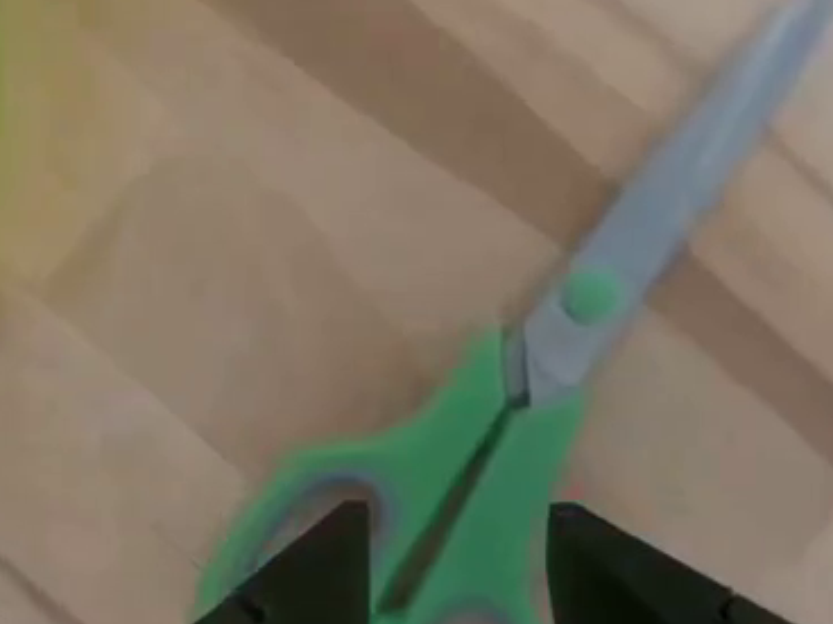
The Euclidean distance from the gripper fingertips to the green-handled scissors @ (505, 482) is 1.3 in.
